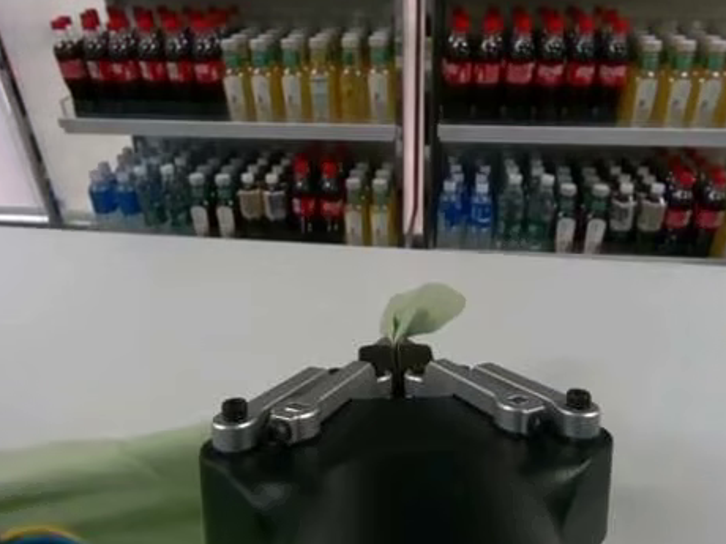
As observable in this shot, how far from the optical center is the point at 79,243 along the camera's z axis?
1.820 feet

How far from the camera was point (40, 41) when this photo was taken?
1442mm

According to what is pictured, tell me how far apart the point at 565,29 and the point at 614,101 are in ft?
0.677

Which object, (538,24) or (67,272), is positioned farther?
(538,24)

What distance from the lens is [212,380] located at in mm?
368

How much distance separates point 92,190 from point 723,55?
5.370 ft

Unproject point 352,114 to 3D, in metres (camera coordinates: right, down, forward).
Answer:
(-0.023, -0.398, 1.310)

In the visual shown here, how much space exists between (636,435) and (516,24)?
43.10 inches

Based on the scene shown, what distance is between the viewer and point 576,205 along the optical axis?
1.306m

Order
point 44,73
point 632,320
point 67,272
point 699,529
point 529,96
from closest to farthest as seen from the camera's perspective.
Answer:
point 699,529, point 632,320, point 67,272, point 529,96, point 44,73

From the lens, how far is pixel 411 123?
114.7cm

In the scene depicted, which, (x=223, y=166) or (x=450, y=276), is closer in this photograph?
(x=450, y=276)

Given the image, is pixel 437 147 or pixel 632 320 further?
pixel 437 147

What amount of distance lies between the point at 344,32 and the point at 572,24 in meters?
0.571

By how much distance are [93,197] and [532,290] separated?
4.692ft

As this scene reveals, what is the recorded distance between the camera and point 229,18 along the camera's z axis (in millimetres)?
1404

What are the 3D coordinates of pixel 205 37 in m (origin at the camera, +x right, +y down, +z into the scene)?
(-0.380, -0.573, 1.289)

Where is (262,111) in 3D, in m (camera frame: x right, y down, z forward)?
(-0.251, -0.408, 1.334)

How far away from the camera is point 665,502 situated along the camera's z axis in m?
0.266

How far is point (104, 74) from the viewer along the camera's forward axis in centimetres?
136.1

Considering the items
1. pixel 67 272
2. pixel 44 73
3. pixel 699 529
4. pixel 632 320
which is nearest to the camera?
pixel 699 529

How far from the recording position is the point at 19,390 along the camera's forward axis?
1.220 feet

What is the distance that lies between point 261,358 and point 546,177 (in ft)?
3.546
